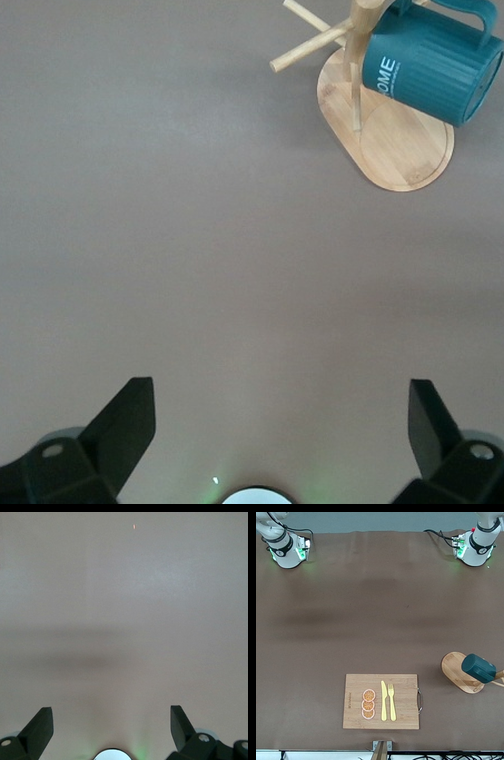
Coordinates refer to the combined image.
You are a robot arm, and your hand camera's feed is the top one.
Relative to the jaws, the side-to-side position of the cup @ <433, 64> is 11.1 cm right.
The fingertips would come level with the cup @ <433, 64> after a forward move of 20.0 cm.
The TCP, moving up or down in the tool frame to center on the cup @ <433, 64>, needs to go 18.9 cm up.
